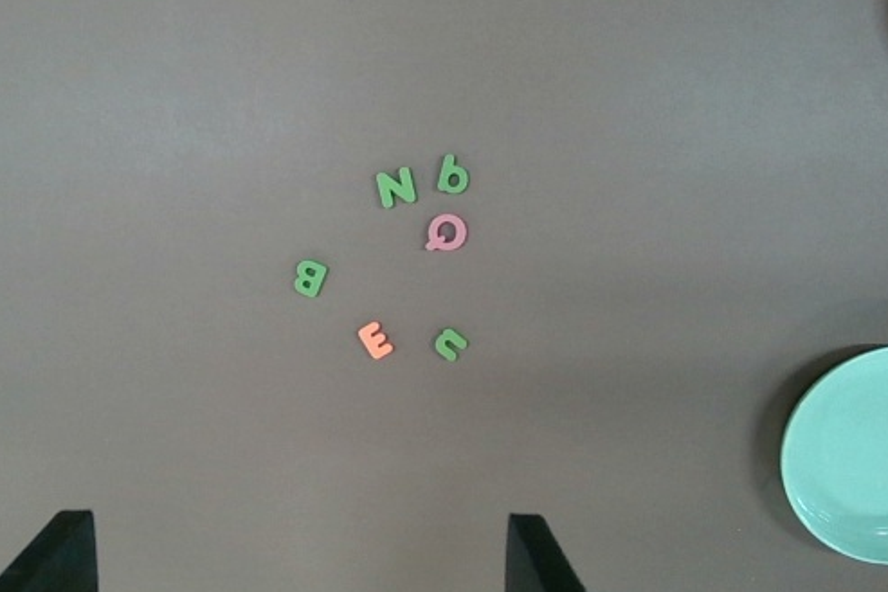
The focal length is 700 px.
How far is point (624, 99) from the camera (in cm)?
59.9
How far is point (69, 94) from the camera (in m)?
0.639
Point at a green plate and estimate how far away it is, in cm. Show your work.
Location: (849, 443)
Endpoints: (848, 362), (848, 555)
Size in the image = 555 - 362 = 193 px
Real size: about 17.2 cm
Distance = focal length * real size / size in the image = 700 * 17.2 / 193 = 62.4 cm
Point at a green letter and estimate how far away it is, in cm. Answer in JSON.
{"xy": [393, 188], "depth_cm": 62.5}
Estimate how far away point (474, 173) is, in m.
0.619
